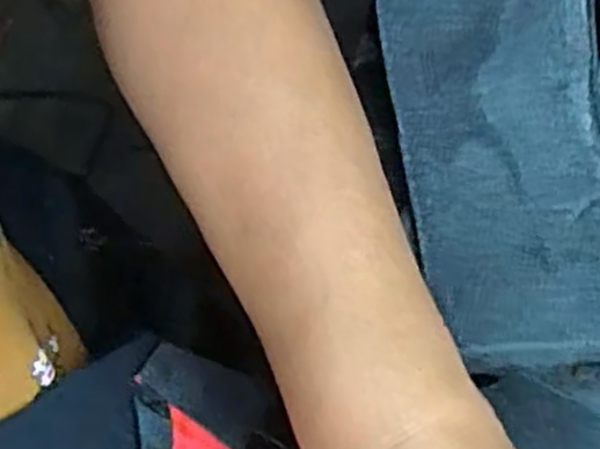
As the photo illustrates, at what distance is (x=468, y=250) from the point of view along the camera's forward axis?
1.058ft

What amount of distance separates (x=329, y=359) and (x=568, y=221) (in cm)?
14.1

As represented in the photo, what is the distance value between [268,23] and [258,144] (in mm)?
38

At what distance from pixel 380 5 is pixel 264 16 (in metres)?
0.11

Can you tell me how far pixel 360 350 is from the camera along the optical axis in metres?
0.23

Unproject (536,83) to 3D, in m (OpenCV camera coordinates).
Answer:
(0.101, -0.060, 0.324)

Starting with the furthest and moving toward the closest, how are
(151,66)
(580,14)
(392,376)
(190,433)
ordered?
(580,14)
(190,433)
(151,66)
(392,376)

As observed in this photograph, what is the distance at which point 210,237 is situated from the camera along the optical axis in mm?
256

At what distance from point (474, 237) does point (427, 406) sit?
0.385 ft

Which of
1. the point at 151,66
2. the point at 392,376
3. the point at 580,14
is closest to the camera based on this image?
the point at 392,376

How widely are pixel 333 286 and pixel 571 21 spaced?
17.8 centimetres

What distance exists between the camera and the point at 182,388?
29.0 centimetres

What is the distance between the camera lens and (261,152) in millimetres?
239

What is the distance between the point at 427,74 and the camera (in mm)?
335

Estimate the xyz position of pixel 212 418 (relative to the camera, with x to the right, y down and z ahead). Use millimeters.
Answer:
(-29, 67, 281)

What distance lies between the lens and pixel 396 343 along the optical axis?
0.23 meters

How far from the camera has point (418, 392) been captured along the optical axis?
0.735 ft

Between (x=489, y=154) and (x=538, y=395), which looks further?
(x=489, y=154)

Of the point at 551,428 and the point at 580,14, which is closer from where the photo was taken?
the point at 551,428

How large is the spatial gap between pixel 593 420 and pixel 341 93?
152 mm

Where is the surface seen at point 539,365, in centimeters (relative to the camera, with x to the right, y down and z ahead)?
(9.2, 5.4, 29.6)

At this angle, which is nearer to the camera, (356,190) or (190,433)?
(356,190)

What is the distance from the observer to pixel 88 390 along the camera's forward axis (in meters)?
0.28
